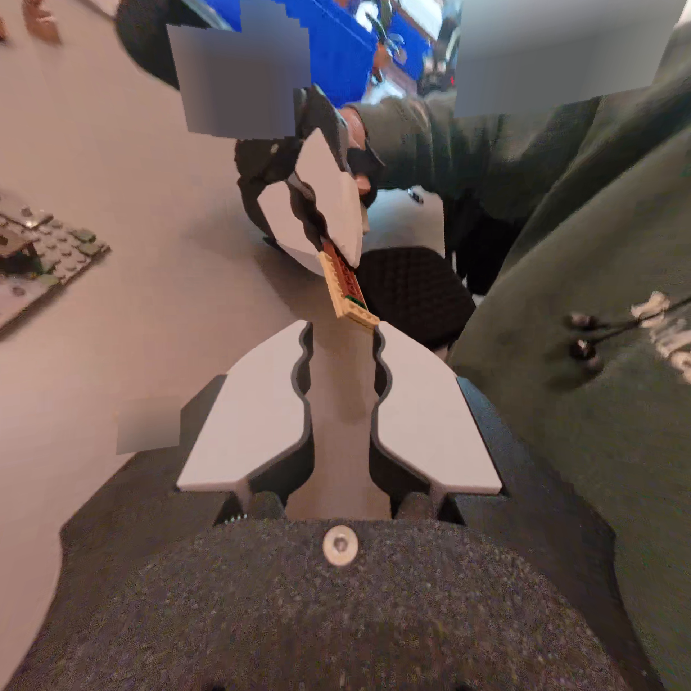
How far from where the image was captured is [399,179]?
31.2 centimetres

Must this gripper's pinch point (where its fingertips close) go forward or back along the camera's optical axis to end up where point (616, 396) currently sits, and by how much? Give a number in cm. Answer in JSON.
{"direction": "forward", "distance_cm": 2.5}

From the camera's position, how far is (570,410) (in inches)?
7.26

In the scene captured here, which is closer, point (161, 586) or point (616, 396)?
point (161, 586)

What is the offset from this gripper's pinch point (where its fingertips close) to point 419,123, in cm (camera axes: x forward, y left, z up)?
(14.3, -7.5, 21.0)

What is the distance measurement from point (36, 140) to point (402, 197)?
1.395 feet

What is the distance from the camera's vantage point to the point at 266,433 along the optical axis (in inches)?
2.88

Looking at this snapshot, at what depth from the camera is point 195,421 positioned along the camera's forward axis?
76 millimetres

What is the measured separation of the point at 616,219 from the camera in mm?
196

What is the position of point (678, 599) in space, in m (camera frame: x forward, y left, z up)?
(0.121, -0.139, -0.106)

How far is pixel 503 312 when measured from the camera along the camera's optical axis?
0.802 feet

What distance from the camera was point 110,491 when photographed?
0.061 m

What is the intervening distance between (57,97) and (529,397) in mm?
434

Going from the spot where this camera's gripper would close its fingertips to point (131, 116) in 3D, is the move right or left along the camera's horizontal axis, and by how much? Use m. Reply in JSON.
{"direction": "left", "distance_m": 0.193}

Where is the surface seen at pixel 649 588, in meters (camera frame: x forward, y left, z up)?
(0.127, -0.133, -0.106)

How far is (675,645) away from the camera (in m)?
0.119

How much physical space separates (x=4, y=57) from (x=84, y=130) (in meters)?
0.080

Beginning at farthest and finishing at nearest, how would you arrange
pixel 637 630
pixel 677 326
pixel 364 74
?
pixel 364 74 → pixel 677 326 → pixel 637 630

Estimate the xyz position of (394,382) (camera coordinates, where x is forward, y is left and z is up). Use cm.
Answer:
(9.1, -1.6, -1.2)

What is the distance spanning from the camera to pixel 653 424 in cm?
15.0

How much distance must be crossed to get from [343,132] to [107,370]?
0.196 m

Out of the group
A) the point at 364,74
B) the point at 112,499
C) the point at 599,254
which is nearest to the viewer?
the point at 112,499

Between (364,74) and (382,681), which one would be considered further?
(364,74)

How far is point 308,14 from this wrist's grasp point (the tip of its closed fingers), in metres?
0.557

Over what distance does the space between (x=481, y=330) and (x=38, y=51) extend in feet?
1.479

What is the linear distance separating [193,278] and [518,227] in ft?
2.919

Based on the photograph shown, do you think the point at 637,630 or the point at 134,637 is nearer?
the point at 134,637
